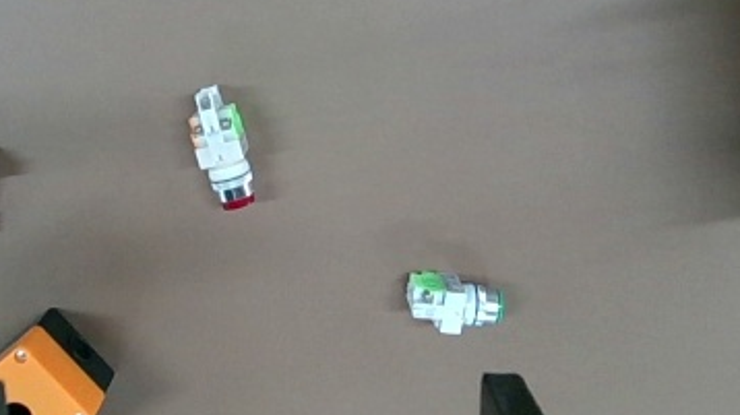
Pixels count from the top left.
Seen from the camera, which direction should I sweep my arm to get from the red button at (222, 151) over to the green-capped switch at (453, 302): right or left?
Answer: right
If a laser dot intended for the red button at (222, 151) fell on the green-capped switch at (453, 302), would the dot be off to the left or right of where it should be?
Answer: right
